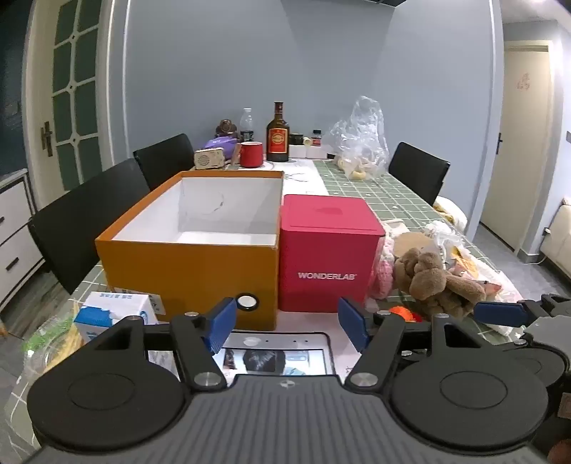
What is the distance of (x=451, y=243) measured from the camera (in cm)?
34.0

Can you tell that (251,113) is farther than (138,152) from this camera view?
Yes

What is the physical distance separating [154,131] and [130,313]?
125.2 centimetres

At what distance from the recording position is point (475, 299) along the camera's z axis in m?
0.257

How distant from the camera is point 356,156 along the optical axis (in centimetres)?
85.4

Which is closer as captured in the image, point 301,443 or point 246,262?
point 301,443

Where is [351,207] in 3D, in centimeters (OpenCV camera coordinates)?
(8.1, -3.7, 33.0)

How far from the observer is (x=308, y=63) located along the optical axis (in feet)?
3.366

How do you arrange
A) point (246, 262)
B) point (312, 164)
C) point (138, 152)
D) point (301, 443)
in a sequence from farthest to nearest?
point (312, 164)
point (138, 152)
point (246, 262)
point (301, 443)

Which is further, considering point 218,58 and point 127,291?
point 218,58

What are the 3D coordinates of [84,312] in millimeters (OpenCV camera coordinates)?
(-173, 64, 170)

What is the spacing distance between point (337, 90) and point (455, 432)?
129.7 cm

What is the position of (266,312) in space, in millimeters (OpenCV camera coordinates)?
(-24, 84, 285)

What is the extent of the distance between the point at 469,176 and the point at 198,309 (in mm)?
1652

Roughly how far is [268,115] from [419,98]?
2.544 feet

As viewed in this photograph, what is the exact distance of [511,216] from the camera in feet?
6.512

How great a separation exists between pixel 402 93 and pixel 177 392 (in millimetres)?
1417

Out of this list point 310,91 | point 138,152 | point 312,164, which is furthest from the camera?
point 310,91

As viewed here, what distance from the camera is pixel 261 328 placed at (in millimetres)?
299

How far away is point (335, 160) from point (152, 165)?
0.663 meters

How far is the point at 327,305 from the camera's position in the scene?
32.8 centimetres

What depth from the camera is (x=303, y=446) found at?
40 millimetres

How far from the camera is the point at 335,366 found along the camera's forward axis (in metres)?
0.260
